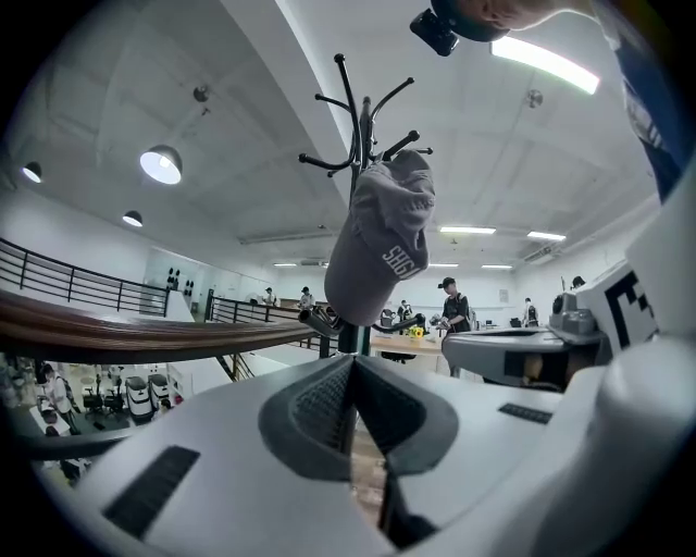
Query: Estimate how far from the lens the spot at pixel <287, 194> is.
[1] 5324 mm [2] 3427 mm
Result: 2
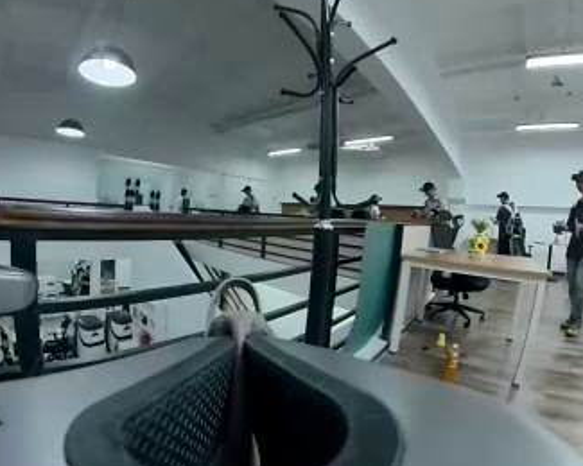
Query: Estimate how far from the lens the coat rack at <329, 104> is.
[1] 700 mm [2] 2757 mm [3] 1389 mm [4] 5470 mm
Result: 1
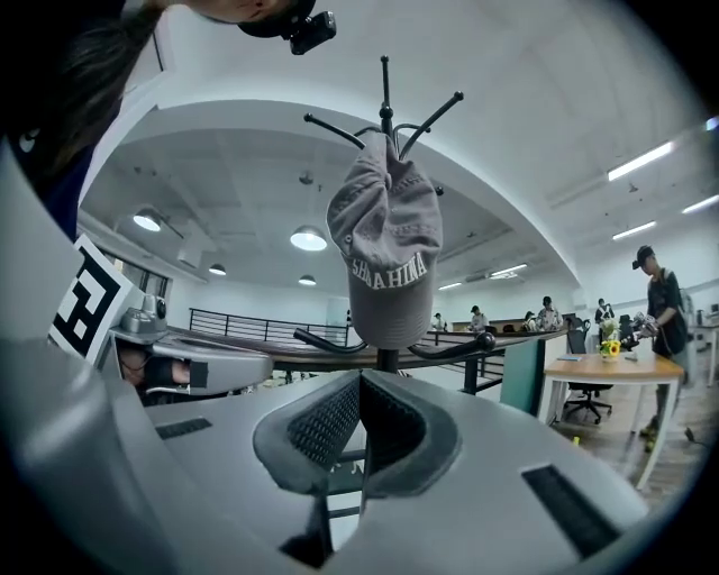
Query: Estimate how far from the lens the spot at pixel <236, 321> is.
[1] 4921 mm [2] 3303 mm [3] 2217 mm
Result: 1
